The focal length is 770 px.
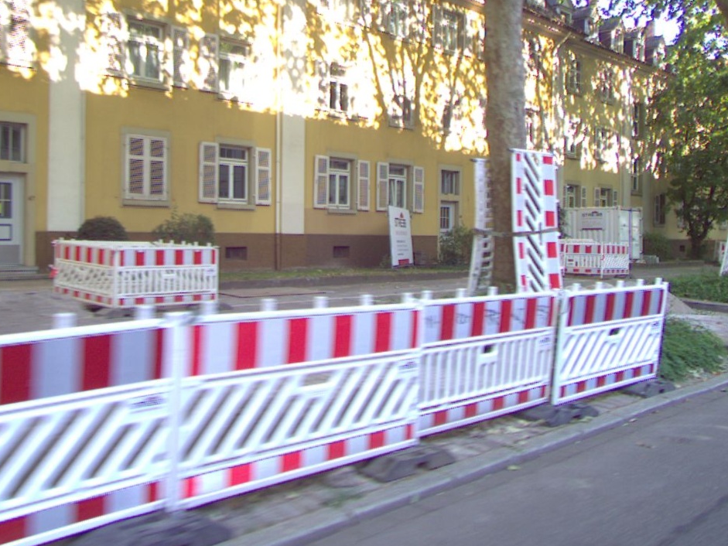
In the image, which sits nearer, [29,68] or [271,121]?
[29,68]

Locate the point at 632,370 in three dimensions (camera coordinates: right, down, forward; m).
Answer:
(2.56, 0.90, 8.05)

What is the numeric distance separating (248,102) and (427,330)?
17270mm

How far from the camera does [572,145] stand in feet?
124

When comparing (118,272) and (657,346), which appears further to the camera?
(118,272)

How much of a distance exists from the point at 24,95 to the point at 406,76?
1431 centimetres

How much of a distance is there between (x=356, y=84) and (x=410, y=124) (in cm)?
305

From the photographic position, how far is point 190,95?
785 inches

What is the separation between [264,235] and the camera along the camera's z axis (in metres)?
22.1

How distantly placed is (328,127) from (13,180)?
10520mm

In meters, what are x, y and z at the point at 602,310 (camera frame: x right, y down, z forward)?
(2.09, 0.32, 7.36)

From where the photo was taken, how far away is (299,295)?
15.8m

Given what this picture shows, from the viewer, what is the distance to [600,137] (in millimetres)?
39319

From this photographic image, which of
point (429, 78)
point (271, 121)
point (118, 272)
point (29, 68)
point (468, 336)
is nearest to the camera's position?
point (468, 336)

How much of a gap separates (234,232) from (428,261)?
27.1 feet

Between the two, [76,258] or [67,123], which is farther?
[67,123]

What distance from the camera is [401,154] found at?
88.2ft

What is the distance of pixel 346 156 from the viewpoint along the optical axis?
25027mm

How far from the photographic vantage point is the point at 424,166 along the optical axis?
27.8m

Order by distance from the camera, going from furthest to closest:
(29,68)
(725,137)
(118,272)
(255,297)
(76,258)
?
1. (725,137)
2. (29,68)
3. (255,297)
4. (118,272)
5. (76,258)

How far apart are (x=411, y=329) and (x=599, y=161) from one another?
36517 mm

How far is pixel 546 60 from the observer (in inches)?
1351

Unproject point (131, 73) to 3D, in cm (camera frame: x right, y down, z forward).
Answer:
(-587, -488, 1869)
